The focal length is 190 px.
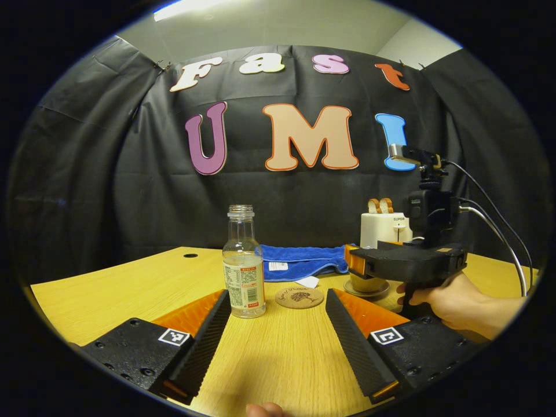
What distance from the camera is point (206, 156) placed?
2.294ft

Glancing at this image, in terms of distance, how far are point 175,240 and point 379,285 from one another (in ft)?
2.603

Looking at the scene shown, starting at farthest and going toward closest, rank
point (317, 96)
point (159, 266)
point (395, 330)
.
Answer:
point (317, 96) → point (159, 266) → point (395, 330)

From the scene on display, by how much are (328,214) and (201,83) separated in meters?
0.953

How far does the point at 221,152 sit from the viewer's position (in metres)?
0.665

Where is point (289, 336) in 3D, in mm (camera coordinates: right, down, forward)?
(16, 202, 199)

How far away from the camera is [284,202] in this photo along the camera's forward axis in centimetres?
66.3

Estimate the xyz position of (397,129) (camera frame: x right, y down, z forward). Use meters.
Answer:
(0.508, -0.385, 0.599)

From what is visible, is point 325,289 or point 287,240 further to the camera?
point 287,240

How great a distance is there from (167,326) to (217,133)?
2.345ft

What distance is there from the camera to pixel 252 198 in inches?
26.85

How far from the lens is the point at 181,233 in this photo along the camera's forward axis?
2.407 feet

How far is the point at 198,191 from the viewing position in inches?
28.61

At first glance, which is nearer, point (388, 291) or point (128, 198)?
point (388, 291)

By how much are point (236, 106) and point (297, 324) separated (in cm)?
82.2

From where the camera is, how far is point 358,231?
2.078ft

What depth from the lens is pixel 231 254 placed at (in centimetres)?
24.2

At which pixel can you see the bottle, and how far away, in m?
(244, 266), 0.239 m
